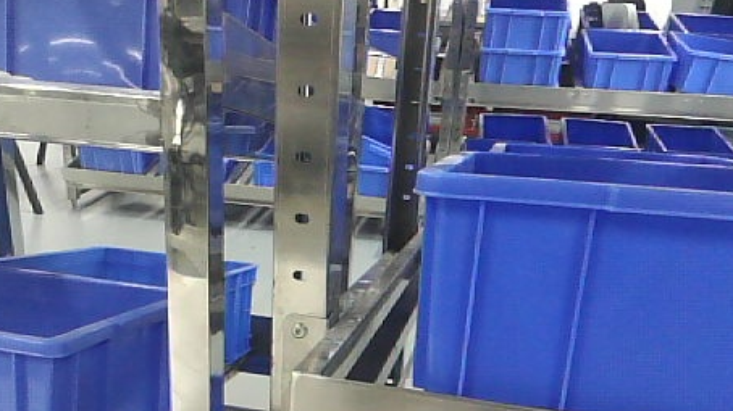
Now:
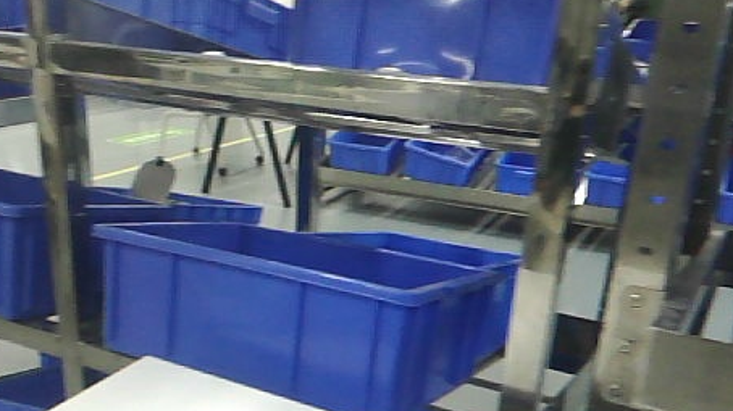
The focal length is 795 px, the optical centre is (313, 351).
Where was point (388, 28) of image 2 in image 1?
[39, 22]
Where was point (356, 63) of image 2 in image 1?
[8, 61]
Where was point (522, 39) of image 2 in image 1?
hidden
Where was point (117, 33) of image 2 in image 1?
out of view
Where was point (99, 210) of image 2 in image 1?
out of view
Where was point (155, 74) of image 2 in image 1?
out of view
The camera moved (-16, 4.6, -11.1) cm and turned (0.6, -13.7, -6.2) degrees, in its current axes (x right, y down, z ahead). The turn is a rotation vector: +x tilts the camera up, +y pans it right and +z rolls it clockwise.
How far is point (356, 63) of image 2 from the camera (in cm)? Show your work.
Same point in image 1: (8, 61)
Lens distortion: small
Without the rotation = (8, 61) rotated by (-0.6, 13.7, 6.2) degrees = (242, 66)
Parallax in x = 242 - 356 = -114 px
Pixels from centre = 242 - 313 = -71 px
Depth = (focal length * move right - pixels from centre * move ahead) / parallax = (795 * (-16) - (-71) * (-11.1)) / (-114) = (-12720 - 788.1) / (-114) = -13508.1 / (-114) = 118.5 cm
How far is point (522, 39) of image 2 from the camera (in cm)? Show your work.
Same point in image 1: hidden, so can't triangulate
Depth by eye ≈ 109.4 cm
